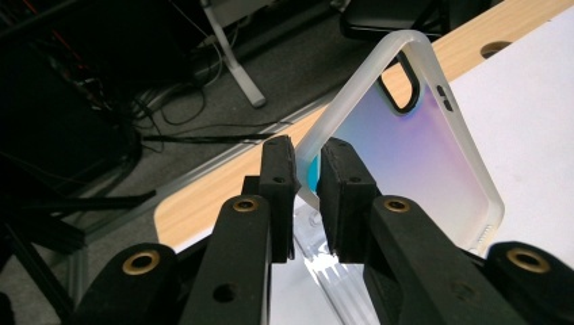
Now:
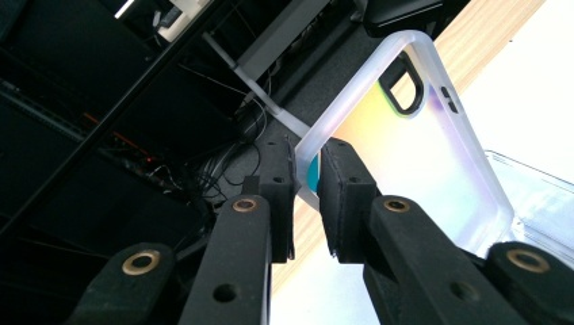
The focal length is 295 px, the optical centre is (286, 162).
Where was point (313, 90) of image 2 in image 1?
[275, 58]
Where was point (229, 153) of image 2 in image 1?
[172, 90]
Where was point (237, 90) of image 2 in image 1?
[200, 29]
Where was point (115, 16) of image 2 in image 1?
out of view
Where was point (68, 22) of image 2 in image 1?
out of view
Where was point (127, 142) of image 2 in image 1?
[59, 39]
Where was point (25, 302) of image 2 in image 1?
out of view
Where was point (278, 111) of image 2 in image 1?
[235, 66]
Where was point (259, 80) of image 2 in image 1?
[226, 28]
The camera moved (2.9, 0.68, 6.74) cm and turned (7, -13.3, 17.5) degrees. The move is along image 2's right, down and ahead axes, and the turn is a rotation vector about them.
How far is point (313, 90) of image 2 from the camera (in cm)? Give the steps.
In image 1: (275, 58)
Lens distortion: small
Without the rotation = (275, 58) rotated by (-7, 13.3, -17.5) degrees = (318, 94)
Parallax in x = 318 − 313 = 5 px, too small to triangulate
Depth ≈ 158.1 cm
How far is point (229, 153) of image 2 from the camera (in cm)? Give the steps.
In image 1: (172, 90)
Lens distortion: small
Without the rotation = (172, 90) rotated by (-7, 13.3, -17.5) degrees = (236, 155)
Parallax in x = 236 − 229 = 7 px, too small to triangulate
Depth ≈ 175.5 cm
